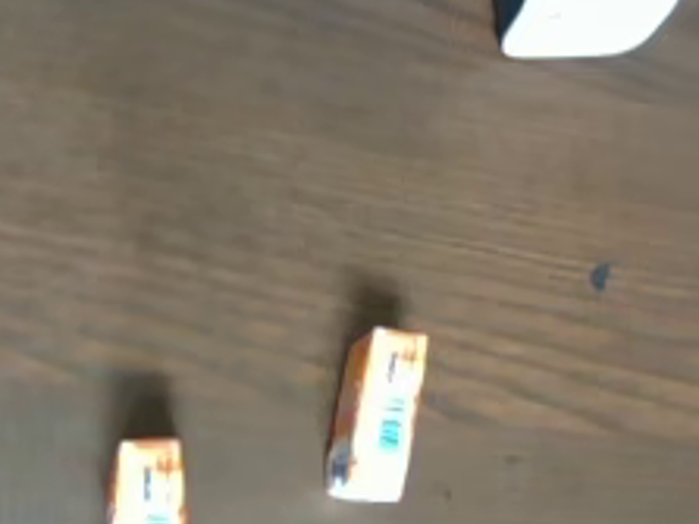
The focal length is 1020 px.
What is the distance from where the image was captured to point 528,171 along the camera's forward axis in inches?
21.90

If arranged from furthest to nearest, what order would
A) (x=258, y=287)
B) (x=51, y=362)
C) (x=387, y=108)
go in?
(x=387, y=108)
(x=258, y=287)
(x=51, y=362)

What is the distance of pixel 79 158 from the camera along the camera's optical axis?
1.601ft

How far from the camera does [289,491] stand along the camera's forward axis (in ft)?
1.58

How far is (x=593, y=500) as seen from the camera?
525mm

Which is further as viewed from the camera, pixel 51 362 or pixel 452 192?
pixel 452 192

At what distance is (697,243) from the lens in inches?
22.71

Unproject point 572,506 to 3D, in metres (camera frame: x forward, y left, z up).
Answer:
(0.521, -0.112, -0.124)

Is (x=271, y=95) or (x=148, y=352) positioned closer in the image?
(x=148, y=352)

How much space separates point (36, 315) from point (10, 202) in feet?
0.18

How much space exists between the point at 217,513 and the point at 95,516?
56 millimetres

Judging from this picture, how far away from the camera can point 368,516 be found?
49.0 centimetres

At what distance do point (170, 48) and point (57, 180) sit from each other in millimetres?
90

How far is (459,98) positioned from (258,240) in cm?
13.9

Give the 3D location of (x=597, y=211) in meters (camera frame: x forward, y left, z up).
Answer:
(0.563, -0.134, 0.027)

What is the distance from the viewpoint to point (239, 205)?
19.91 inches

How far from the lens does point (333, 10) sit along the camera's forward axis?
0.55 m

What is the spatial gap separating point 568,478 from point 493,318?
90 millimetres

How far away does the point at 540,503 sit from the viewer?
1.695 ft

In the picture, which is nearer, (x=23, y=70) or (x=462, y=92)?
(x=23, y=70)

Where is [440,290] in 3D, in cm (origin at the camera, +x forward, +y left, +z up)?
(52.6, -4.6, -1.5)

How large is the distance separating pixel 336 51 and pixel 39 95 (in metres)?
0.15

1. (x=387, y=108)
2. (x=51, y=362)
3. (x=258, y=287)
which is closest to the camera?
(x=51, y=362)
